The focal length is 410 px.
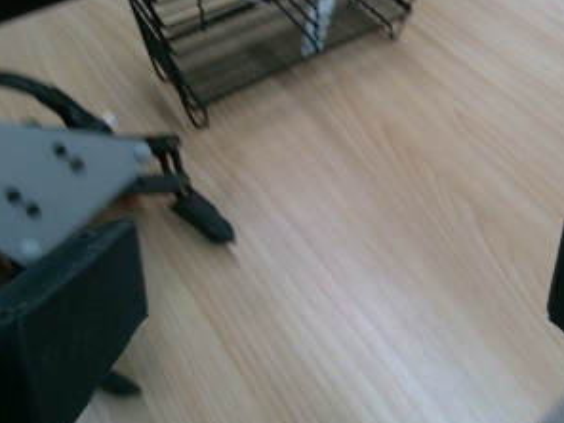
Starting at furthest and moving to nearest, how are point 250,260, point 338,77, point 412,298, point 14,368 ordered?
point 338,77
point 250,260
point 412,298
point 14,368

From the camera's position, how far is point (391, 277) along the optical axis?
0.802ft

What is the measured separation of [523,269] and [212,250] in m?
0.190

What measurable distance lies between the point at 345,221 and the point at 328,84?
0.129 m

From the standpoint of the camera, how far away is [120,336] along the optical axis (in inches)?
3.14

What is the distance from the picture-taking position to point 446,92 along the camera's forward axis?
0.321m

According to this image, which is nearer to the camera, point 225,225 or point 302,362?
point 302,362

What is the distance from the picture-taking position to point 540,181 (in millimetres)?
271

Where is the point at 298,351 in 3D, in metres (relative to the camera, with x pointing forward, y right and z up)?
(0.228, 0.009, -0.077)

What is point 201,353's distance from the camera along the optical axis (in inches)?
9.12

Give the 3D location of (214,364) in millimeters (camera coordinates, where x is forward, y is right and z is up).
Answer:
(228, -36, -84)

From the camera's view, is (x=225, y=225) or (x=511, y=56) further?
(x=511, y=56)

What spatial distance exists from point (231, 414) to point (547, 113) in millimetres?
304

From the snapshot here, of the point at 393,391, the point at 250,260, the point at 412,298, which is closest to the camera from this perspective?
the point at 393,391

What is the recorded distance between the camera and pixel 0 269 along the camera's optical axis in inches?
7.37

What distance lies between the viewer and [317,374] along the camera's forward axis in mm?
221

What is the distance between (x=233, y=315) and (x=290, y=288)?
0.119ft

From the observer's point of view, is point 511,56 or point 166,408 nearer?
point 166,408

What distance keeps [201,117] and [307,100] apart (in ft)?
0.275

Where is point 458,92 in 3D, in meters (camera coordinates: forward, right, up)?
(0.320, 0.141, 0.095)

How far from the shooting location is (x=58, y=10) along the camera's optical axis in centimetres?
40.8

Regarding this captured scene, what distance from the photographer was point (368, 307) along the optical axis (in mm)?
236

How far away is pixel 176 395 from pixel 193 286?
0.060m
